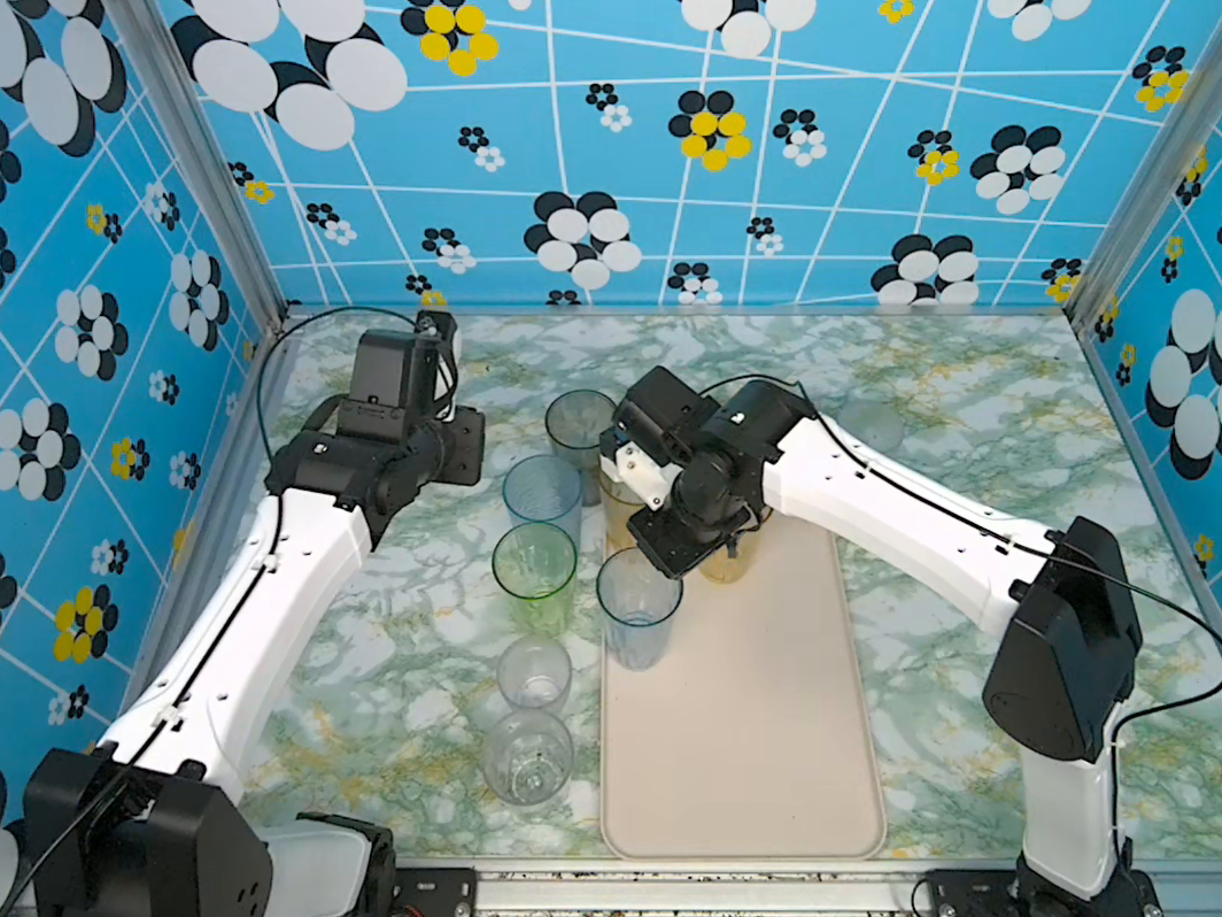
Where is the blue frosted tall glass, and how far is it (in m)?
(541, 487), 0.944 m
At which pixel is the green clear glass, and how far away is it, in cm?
(532, 559), 89.2 cm
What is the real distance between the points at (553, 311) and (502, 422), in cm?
23.5
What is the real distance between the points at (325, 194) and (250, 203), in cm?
10.3
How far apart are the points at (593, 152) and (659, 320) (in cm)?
26.6
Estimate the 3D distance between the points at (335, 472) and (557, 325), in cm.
69.5
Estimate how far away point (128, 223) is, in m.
0.93
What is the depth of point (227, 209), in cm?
109.7
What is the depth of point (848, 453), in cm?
57.0
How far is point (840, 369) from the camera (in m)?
1.16
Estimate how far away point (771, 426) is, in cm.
59.8
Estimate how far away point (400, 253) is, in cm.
119.8
